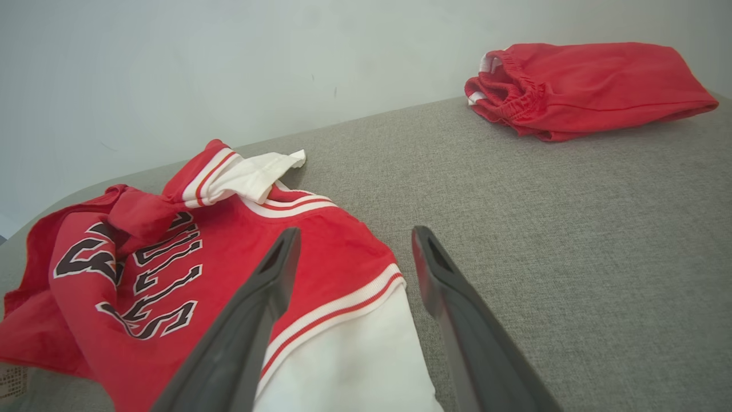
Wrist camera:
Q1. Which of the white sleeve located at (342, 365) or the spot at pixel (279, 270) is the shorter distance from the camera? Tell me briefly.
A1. The spot at pixel (279, 270), I think.

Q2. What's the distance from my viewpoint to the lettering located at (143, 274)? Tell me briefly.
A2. 8.7 inches or so.

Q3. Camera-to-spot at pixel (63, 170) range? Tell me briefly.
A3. Depth: 25.7 inches.

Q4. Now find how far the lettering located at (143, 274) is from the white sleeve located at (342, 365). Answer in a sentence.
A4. I'd say 7.5 inches.

